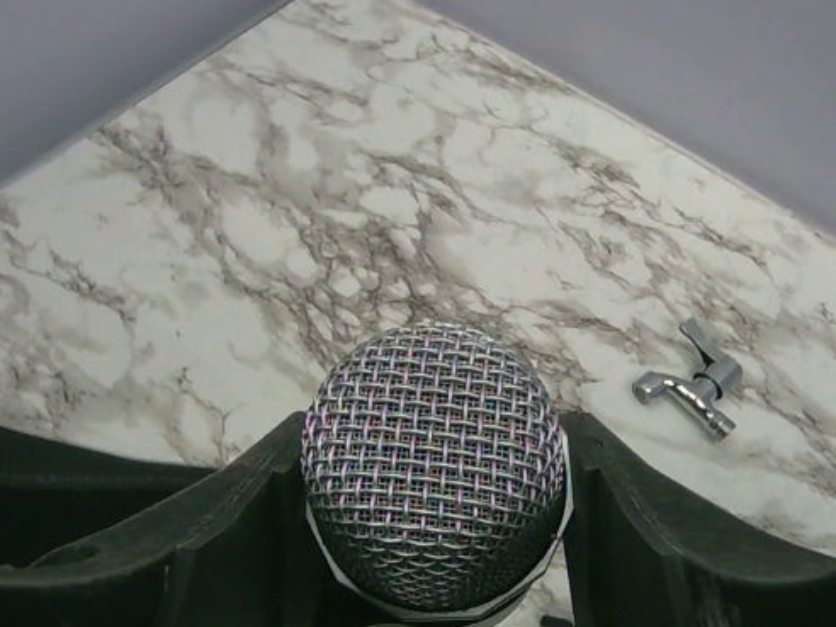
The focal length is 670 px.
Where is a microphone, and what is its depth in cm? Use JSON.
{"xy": [437, 461], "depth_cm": 10.6}
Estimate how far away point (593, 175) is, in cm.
66.4
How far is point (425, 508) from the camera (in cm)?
10.5
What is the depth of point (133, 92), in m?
0.68
